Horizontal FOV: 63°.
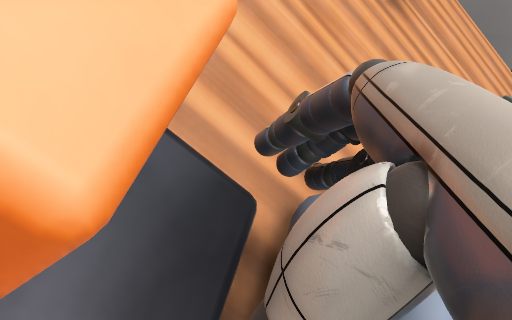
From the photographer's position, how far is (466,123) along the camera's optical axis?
0.079 meters

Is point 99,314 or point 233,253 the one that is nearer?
point 99,314

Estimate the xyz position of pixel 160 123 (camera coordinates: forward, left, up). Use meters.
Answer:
(0.095, 0.022, 0.008)

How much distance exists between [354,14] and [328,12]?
2.40 inches

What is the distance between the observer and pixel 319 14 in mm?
451

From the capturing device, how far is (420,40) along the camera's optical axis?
25.02 inches

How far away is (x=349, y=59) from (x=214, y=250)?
315 millimetres

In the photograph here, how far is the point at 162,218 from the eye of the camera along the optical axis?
198 millimetres

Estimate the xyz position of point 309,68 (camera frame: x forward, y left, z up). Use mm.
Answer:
(395, -50, 86)

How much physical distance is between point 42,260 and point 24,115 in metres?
0.032

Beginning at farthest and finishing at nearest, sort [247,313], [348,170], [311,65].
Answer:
[311,65] > [247,313] > [348,170]

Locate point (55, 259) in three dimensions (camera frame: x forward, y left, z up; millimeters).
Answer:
(92, 44, -22)

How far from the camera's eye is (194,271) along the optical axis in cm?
19.8

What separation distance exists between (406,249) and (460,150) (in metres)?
0.020

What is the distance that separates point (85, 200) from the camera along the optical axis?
76 millimetres

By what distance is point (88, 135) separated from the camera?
0.079 m

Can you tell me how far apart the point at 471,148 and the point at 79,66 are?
0.075 m

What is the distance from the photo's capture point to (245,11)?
36.2 cm

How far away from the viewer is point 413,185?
0.079 metres

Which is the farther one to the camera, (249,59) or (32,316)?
(249,59)

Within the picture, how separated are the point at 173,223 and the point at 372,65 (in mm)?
120

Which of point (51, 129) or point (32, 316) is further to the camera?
point (32, 316)

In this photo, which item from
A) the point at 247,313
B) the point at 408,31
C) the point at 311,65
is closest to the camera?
the point at 247,313
